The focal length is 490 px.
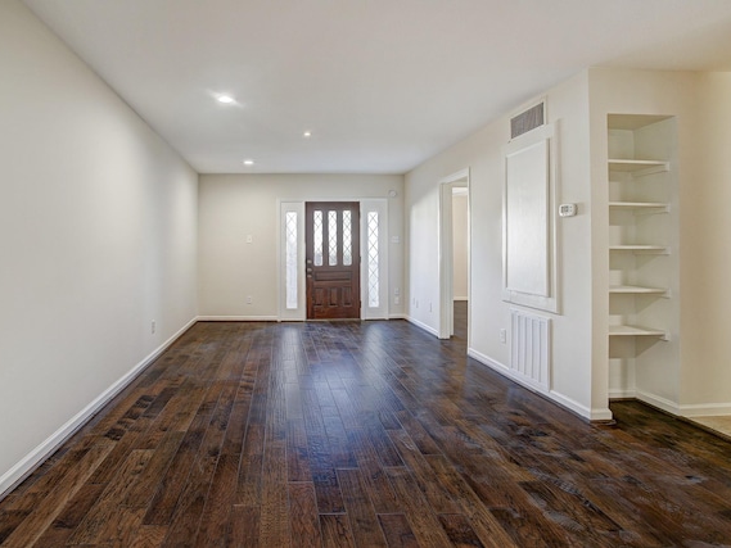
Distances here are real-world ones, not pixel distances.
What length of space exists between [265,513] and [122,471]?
0.92 metres

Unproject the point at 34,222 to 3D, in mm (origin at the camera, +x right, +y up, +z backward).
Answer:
(-1780, 276, -2661)

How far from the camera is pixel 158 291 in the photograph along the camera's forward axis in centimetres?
547

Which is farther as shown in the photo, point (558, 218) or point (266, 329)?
point (266, 329)

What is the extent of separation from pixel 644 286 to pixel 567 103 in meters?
1.51

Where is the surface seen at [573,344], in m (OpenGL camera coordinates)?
(1.52, -0.52, -3.54)

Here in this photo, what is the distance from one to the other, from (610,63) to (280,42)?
2212 millimetres

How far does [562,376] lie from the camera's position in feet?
12.1

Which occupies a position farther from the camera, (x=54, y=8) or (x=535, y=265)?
(x=535, y=265)

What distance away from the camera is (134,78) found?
12.1 feet

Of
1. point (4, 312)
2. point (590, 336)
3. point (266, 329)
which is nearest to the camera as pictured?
point (4, 312)

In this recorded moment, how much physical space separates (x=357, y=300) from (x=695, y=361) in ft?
18.0

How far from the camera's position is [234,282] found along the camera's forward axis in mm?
8149

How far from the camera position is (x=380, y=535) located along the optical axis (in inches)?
76.7

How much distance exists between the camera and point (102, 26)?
281 cm

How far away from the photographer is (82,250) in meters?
3.35

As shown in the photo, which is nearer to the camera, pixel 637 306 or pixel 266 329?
pixel 637 306

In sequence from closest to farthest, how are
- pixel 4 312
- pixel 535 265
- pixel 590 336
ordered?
pixel 4 312 < pixel 590 336 < pixel 535 265

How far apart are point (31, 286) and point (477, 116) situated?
3833mm

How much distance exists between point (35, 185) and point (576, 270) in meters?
3.45

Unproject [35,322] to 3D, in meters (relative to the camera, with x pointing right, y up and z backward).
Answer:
(-1.78, -0.26, -2.67)

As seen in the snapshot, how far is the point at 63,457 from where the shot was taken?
8.95 ft

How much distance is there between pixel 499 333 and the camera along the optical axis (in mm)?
4774
